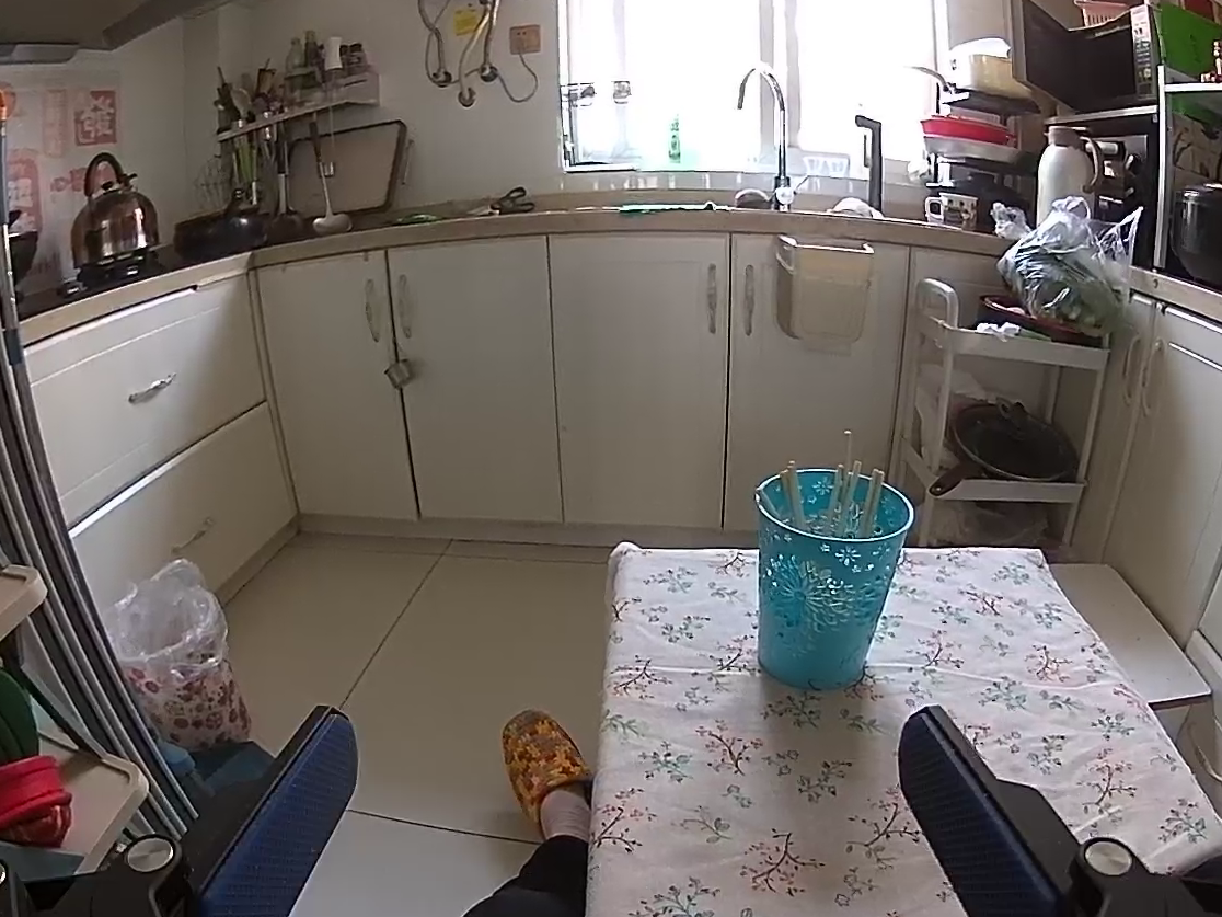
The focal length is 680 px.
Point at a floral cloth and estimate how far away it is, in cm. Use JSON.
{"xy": [765, 872], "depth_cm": 39.2}
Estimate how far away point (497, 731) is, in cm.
108.8
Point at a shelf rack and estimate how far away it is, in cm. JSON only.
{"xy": [930, 392], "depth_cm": 117.1}
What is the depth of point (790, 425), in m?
1.394
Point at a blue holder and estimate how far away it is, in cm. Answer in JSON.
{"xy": [826, 589], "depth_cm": 50.1}
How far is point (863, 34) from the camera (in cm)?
144.1
